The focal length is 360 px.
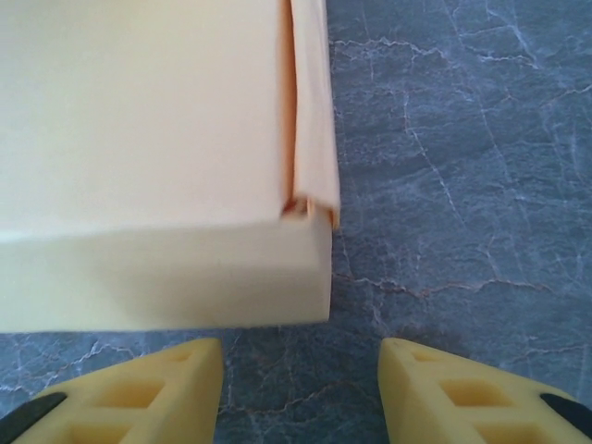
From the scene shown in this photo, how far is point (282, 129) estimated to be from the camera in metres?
0.06

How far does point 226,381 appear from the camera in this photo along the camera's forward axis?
100 mm

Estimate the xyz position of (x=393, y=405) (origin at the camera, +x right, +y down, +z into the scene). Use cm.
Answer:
(2.2, 4.3, 8.2)

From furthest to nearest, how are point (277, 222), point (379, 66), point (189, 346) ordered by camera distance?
point (379, 66) > point (189, 346) > point (277, 222)

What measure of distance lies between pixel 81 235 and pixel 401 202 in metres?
0.08

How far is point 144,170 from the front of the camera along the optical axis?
6.7 cm

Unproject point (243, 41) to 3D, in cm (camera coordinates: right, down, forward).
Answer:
(-1.1, -3.4, 6.8)

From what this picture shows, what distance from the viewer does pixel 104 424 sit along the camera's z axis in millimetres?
58

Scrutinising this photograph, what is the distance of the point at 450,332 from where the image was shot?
0.305 feet

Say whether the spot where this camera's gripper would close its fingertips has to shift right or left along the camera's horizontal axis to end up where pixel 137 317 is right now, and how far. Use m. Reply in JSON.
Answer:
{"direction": "left", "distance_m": 0.040}

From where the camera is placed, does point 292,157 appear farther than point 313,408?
No

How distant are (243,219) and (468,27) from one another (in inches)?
3.59

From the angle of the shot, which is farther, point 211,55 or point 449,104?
point 449,104

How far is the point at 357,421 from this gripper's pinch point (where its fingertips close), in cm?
2.3

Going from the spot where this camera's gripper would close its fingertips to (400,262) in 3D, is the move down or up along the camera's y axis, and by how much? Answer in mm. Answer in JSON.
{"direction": "up", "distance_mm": 24}

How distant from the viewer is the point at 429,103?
103 mm

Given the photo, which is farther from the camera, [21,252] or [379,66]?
[379,66]

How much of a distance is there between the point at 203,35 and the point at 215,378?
78 mm

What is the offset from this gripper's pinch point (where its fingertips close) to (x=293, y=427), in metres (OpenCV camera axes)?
(-0.002, 0.020, 0.002)

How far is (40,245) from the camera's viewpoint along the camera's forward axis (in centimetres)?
6.9

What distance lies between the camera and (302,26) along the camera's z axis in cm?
6.5

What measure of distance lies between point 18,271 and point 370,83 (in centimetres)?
10.0

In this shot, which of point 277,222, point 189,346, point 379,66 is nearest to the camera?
point 277,222

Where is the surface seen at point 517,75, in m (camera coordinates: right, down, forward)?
(0.061, -0.040, 0.100)

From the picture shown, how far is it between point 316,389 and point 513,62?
0.346 feet

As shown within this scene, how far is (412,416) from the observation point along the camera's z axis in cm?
7.0

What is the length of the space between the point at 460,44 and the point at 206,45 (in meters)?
0.07
